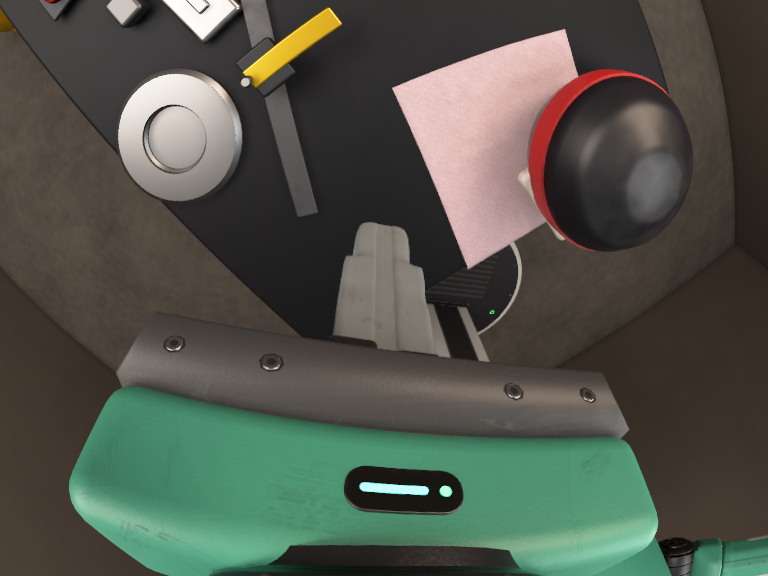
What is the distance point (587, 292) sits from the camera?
182.1 cm

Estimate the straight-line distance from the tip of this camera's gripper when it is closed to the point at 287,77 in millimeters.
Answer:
419

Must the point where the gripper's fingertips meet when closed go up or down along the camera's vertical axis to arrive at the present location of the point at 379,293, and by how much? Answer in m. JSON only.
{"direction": "down", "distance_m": 0.020}

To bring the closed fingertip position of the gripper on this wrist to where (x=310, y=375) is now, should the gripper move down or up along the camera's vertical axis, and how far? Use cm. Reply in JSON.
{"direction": "down", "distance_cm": 3.5}

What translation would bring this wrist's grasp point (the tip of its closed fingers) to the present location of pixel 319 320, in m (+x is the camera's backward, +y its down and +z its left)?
(-0.623, 0.086, 0.132)

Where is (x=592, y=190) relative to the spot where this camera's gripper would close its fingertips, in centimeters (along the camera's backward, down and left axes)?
(-30.2, -11.7, -29.1)

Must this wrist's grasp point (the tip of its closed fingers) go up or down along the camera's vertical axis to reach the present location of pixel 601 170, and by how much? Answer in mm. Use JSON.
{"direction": "up", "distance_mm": 141}

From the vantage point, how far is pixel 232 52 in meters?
0.48

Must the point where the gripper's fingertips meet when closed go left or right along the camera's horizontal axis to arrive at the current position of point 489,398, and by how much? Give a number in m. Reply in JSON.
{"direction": "right", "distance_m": 0.024}

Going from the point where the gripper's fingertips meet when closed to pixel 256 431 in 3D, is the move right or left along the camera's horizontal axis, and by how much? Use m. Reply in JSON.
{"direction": "left", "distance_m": 0.019}

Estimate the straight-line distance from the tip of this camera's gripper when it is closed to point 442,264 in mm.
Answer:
586

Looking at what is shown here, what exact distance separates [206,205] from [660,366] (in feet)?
7.19

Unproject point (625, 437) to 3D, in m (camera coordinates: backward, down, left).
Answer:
(-1.578, 0.760, -1.228)

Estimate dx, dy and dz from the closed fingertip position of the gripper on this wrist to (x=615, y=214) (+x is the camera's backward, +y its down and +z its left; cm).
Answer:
(-31.1, -8.7, -33.5)

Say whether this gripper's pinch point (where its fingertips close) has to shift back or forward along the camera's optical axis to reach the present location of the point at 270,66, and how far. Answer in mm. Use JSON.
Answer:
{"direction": "forward", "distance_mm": 280}

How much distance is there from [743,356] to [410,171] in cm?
206.7

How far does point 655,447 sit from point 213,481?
6.837 ft

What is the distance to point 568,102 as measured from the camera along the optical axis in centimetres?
45.2

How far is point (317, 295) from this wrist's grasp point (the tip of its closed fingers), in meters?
0.60

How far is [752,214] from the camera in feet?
4.75
